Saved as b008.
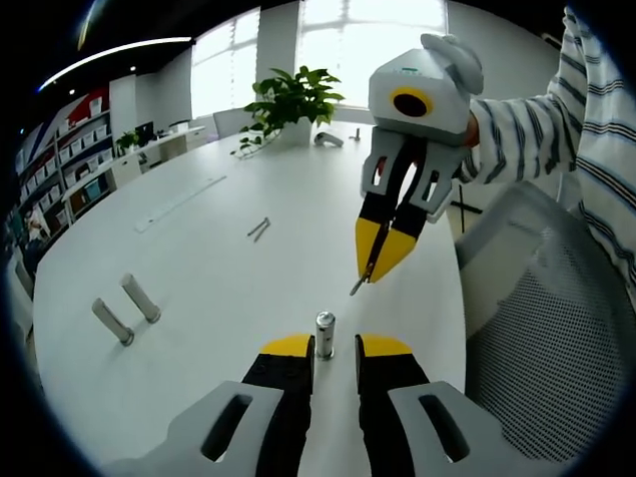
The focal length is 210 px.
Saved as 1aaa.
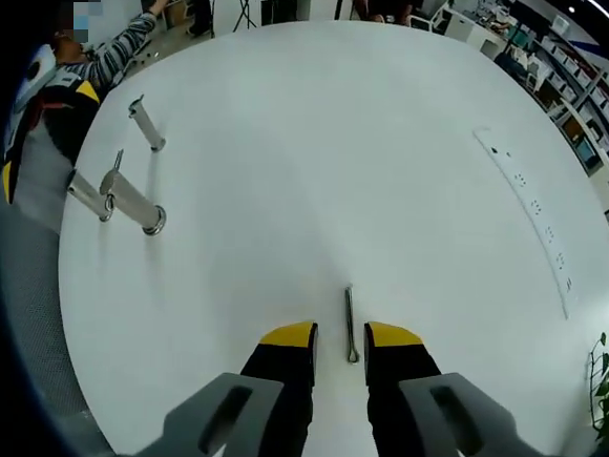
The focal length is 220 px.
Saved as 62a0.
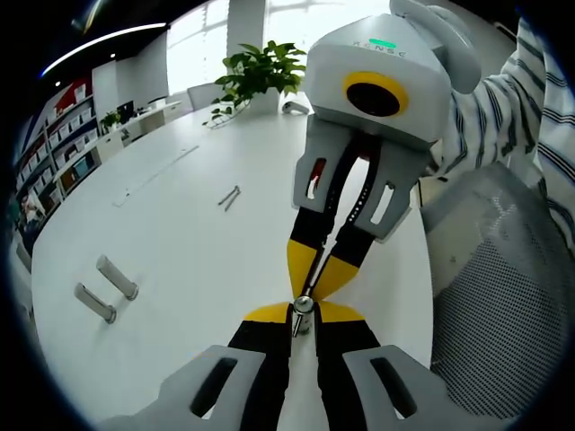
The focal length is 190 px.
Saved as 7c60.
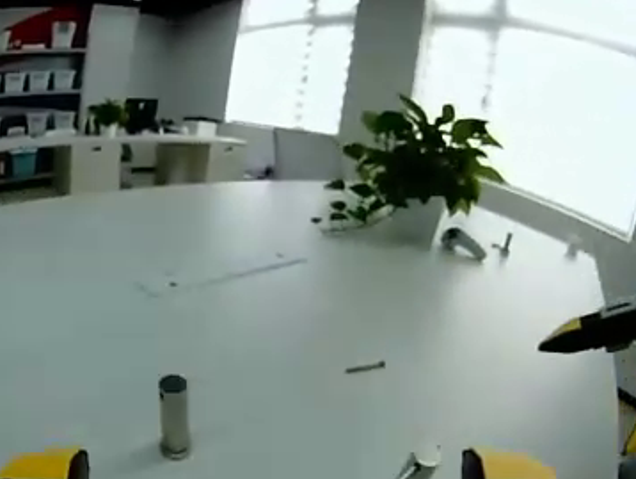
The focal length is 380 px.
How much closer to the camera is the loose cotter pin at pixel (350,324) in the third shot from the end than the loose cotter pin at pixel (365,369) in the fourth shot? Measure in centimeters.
24.7
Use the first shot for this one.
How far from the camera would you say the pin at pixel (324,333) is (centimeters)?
13.9
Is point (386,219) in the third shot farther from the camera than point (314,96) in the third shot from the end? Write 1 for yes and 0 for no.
0
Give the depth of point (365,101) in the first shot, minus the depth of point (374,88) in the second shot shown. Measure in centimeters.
181.6
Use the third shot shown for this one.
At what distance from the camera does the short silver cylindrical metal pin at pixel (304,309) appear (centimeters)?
11.7
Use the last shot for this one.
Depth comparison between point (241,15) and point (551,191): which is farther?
point (241,15)
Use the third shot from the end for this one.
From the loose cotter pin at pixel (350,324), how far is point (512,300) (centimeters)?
16.0
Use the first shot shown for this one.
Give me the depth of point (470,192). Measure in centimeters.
195.3
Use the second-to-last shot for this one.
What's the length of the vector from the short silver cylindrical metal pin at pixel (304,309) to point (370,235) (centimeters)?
6.4
